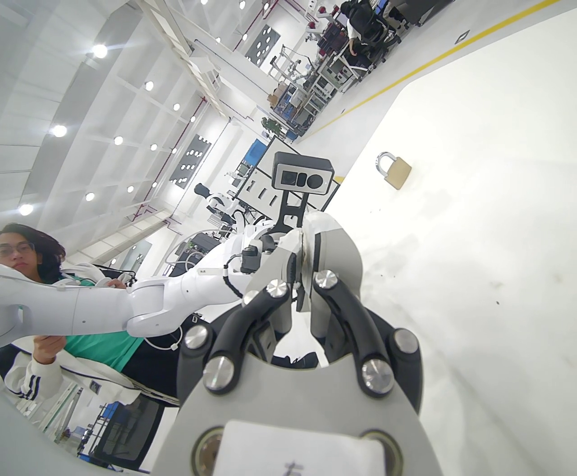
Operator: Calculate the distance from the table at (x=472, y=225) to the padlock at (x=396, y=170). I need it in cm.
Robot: 17 cm
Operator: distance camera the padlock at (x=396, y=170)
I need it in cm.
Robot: 37 cm from the camera.
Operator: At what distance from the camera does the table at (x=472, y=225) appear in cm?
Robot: Approximately 23 cm.
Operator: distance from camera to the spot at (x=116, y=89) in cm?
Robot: Maybe 345 cm.
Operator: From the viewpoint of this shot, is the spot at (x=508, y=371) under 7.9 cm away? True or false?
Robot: false
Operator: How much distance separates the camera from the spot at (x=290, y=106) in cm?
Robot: Approximately 540 cm.
